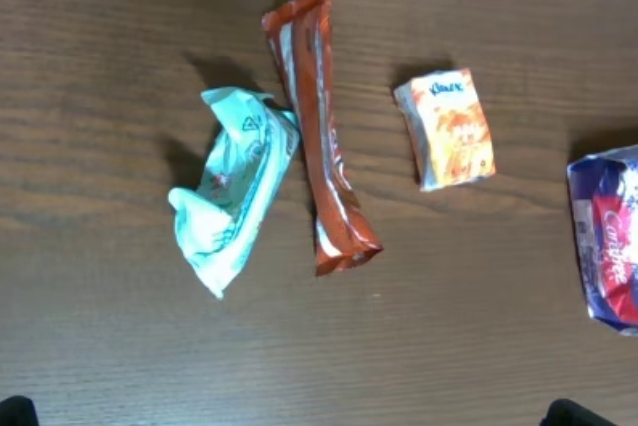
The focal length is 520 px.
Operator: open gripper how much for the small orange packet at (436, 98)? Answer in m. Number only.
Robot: 0.050
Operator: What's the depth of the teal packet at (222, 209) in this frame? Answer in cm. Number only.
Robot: 28.1
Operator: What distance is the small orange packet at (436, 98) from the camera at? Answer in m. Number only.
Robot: 0.336
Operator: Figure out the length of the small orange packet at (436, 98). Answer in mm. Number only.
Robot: 72
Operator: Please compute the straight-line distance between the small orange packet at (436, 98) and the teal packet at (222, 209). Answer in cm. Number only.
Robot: 16.1
